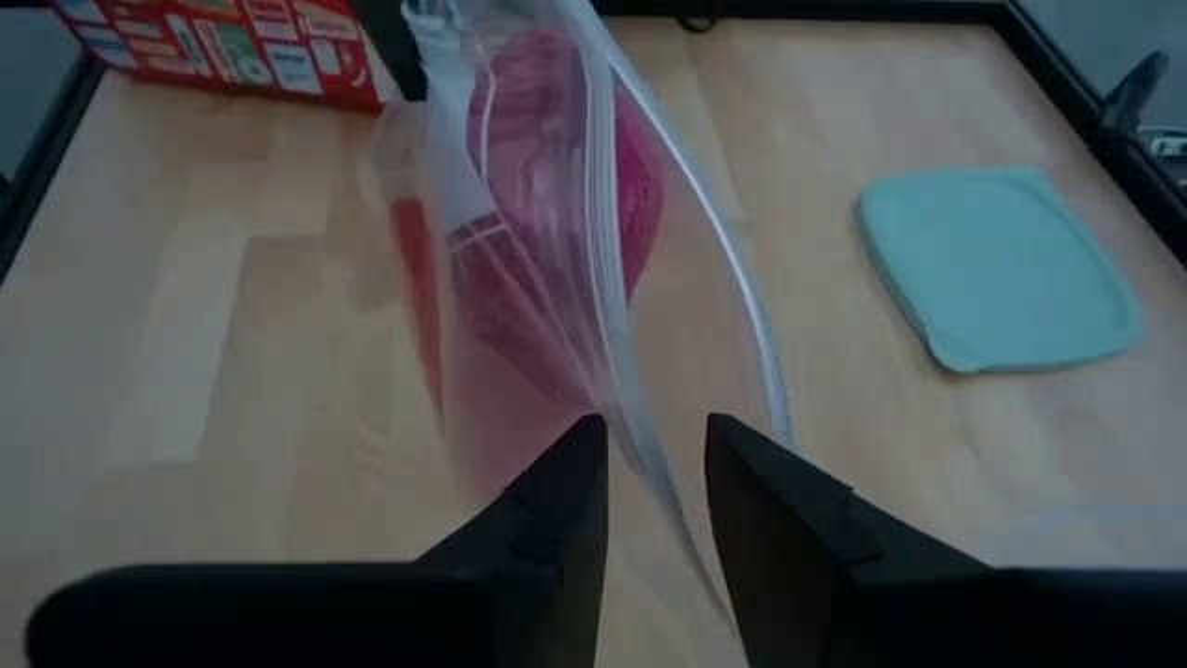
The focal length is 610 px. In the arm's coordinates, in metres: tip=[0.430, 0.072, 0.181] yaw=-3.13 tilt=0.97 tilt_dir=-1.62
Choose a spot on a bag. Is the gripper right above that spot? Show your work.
Bag: at (583, 295)
Spot straight below the gripper: (589, 622)
Error right in the image ≈ -0.015 m
Error up in the image ≈ 0.024 m
Image right, in the arm's axes = (cos(yaw), sin(yaw)) = (cos(-3.13), sin(-3.13)) = (-1.000, -0.012)
Image up, in the arm's axes = (-sin(yaw), cos(yaw)) = (0.012, -1.000)
Move = error right × image right + error up × image up = -0.015 × (-1.000, -0.012) + 0.024 × (0.012, -1.000) = (0.015, -0.024) m
Goal = tip + move = (0.430, 0.072) + (0.015, -0.024) = (0.445, 0.048) m
Distance to move = √(0.015² + (-0.024)²) = 0.028 m
Lined up (within 0.02 m)? 0.028 ≥ 0.02, so no
